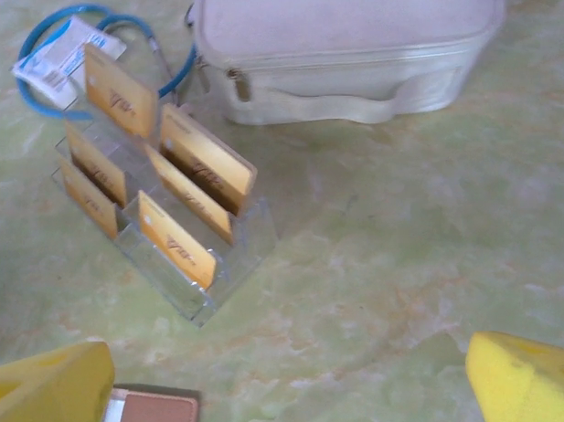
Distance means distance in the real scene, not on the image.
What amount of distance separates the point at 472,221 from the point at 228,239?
214mm

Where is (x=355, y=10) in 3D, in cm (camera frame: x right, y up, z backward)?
(6.0, 16.5, -29.3)

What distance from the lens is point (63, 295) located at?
1.048 feet

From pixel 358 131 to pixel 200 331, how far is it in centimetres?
23.9

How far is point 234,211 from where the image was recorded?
0.246 meters

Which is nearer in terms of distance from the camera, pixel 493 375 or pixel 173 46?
pixel 493 375

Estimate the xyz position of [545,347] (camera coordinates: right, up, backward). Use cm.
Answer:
(5.9, -3.1, -7.9)

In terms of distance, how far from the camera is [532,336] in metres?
0.276

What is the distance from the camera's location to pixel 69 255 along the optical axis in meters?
0.334

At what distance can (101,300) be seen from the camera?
0.315 m

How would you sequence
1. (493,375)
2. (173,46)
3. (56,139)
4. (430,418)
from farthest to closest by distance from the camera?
(173,46) → (56,139) → (430,418) → (493,375)

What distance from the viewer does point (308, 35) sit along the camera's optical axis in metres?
0.286

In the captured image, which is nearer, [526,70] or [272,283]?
[272,283]

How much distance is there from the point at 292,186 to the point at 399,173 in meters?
0.101

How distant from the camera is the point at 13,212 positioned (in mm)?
356

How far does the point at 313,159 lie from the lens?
1.148 feet

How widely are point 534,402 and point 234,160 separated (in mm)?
189
